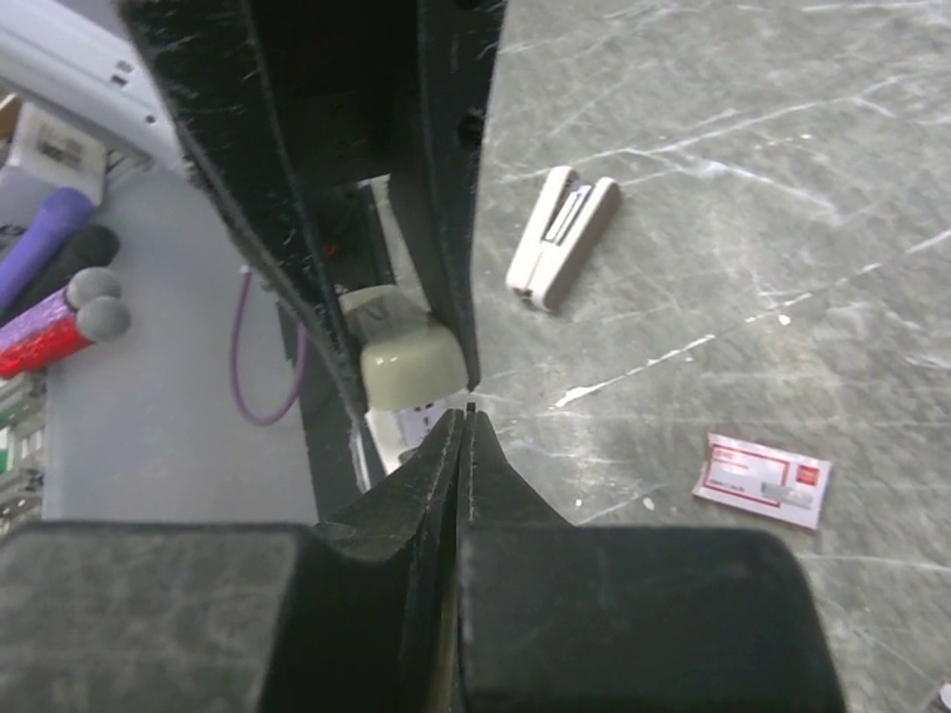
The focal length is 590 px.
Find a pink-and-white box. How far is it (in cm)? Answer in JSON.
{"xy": [761, 480], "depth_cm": 33.3}
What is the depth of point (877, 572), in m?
0.308
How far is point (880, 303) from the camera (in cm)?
34.0
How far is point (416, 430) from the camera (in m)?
0.170
